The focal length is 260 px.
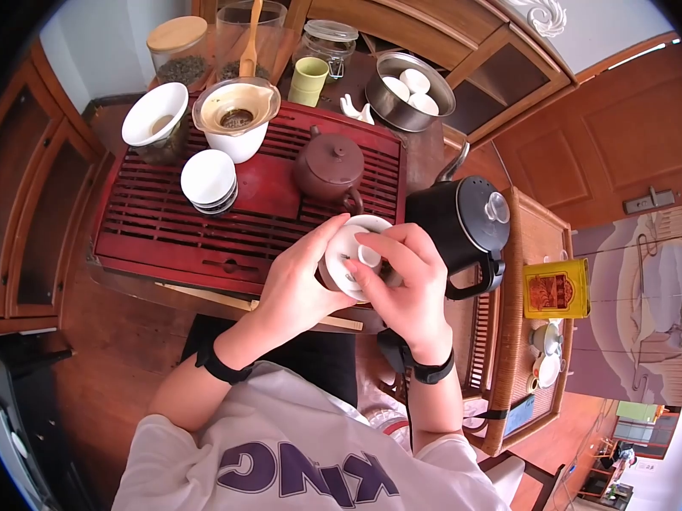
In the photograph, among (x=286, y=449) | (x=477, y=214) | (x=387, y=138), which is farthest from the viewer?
(x=387, y=138)

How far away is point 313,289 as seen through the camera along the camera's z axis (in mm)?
251

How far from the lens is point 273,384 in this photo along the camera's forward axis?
0.333m

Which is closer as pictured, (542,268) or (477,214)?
(477,214)

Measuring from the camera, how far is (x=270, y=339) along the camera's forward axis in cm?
25.2

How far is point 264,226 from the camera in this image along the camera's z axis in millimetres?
304

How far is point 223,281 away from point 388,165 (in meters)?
0.276

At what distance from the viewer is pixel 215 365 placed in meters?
0.241

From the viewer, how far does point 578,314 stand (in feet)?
1.267

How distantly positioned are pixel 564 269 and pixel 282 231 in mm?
581

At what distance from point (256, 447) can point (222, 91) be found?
36.9cm

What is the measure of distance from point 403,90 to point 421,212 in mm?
240

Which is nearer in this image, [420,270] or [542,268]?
[420,270]

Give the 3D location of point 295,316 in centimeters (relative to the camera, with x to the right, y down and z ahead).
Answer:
(-4.5, 5.9, 25.0)

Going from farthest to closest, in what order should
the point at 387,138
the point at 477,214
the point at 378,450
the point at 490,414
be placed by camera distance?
the point at 490,414, the point at 387,138, the point at 477,214, the point at 378,450

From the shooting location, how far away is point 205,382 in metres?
0.232

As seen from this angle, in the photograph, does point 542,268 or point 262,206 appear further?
point 542,268

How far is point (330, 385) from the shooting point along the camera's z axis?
0.433 m

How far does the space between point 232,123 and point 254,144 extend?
0.133ft

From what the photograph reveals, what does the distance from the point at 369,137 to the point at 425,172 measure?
149 mm

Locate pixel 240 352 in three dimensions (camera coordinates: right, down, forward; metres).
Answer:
(-0.107, 0.099, 0.246)

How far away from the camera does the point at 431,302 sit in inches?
8.94

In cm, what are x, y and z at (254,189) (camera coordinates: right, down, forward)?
(-10.7, -8.3, 30.7)
